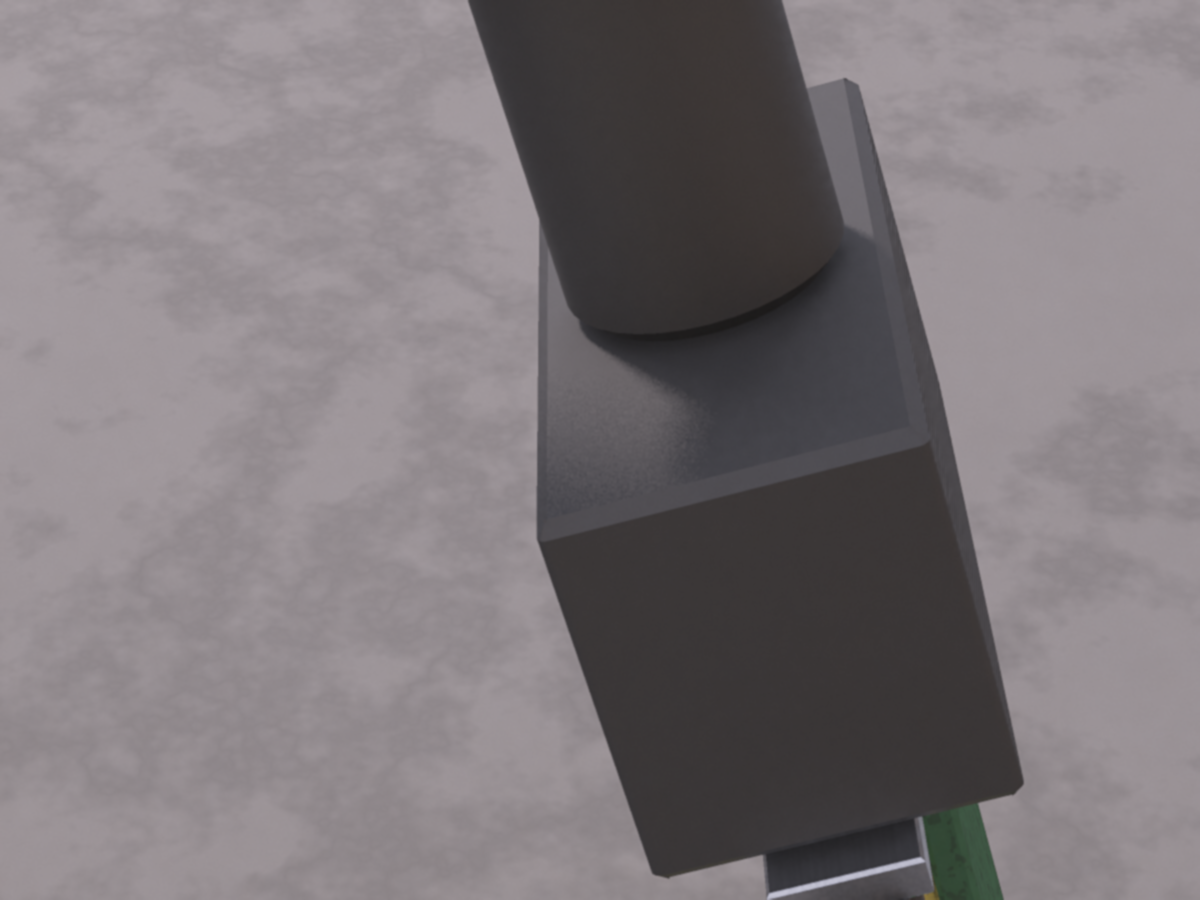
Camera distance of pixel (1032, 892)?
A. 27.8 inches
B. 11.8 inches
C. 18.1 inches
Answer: A
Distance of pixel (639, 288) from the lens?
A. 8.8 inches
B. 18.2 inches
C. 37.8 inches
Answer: B
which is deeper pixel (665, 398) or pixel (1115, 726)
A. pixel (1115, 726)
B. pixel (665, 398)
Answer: A
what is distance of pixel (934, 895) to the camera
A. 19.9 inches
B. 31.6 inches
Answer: A
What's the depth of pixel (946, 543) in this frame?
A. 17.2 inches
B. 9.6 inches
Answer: A
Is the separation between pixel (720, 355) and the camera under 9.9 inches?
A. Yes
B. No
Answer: B
